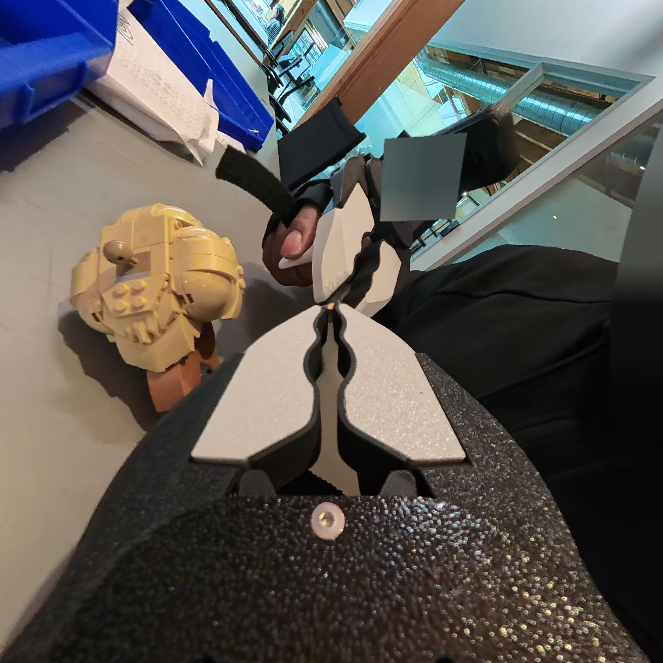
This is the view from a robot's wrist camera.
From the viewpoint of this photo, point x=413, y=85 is 4.19 m away.
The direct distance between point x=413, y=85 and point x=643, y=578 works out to 5.68 m.
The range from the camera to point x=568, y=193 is 1.80 m.
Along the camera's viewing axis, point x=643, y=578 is 0.16 m out.
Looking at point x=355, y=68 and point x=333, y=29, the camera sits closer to point x=355, y=68.
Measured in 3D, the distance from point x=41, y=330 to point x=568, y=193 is 2.52 m.
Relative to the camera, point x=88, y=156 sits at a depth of 0.21 m.
